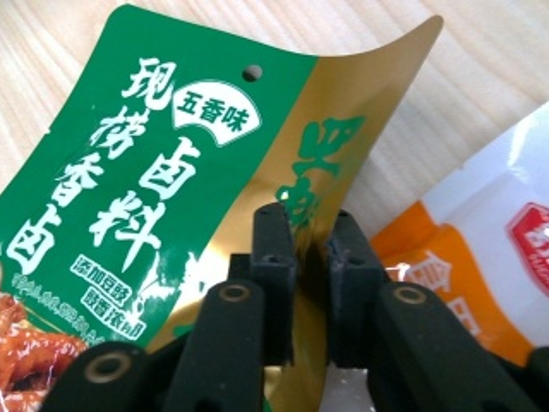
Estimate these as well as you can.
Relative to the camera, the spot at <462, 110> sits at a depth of 145 mm.
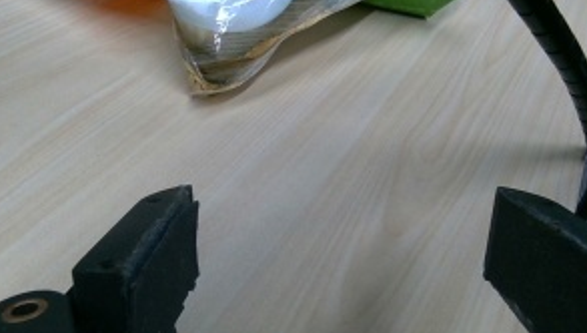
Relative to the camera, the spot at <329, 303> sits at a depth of 159 mm.
